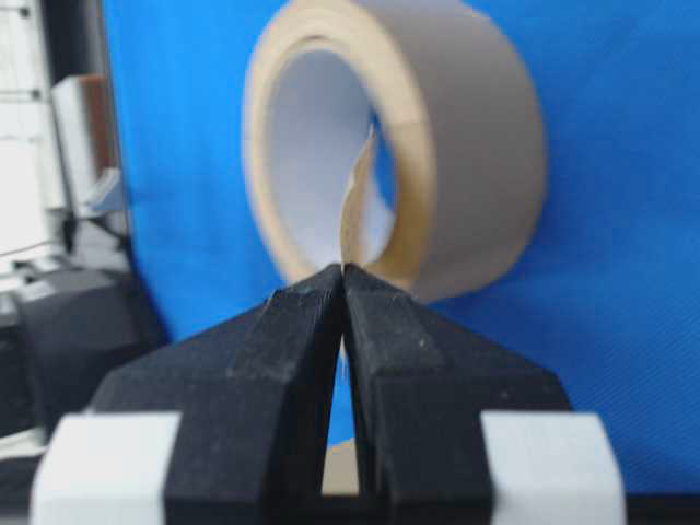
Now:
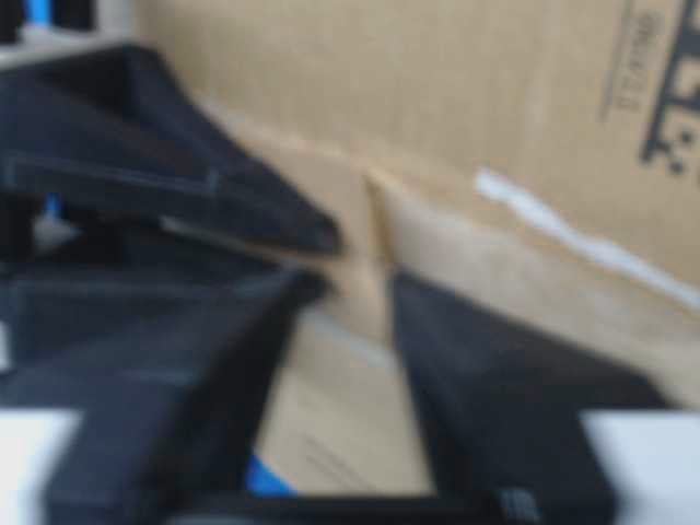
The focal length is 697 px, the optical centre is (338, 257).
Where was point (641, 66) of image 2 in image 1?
out of view
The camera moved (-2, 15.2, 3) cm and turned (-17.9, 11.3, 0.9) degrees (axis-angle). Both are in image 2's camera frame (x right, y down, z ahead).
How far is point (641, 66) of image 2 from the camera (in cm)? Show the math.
Same point in image 1: out of view, so can't triangulate
Depth by eye: about 9.6 cm
